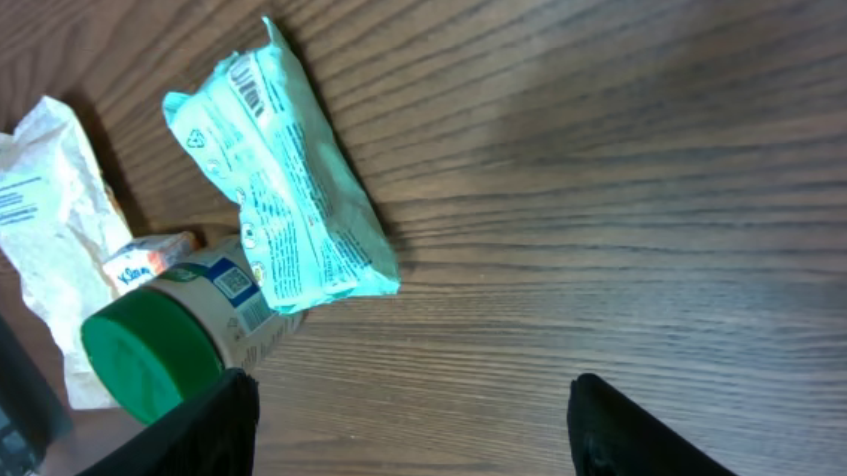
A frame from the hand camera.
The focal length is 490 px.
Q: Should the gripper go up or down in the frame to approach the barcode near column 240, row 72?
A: Up.
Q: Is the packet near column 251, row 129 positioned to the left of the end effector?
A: Yes.
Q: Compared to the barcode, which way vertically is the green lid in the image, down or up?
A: Down.
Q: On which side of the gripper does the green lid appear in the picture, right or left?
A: Left.
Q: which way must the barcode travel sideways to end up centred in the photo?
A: Right.
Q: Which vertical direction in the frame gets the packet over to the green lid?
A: Down.
